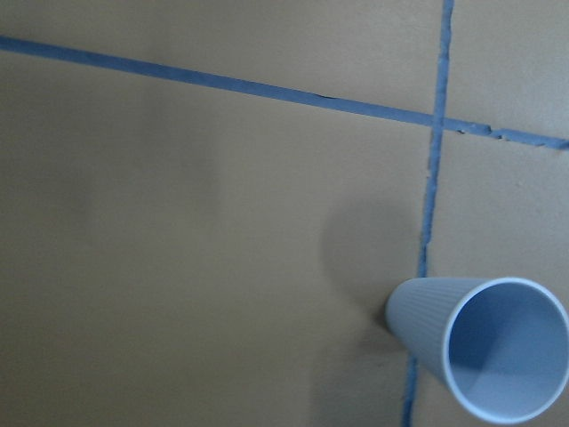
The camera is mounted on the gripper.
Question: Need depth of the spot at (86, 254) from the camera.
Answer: 12.0 in.

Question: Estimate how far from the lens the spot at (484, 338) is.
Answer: 11.7 in.

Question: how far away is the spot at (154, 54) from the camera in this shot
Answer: 12.4 in.

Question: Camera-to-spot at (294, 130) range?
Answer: 12.9 in.

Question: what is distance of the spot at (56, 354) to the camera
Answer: 11.8 in.

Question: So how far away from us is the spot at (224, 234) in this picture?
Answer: 12.5 in.

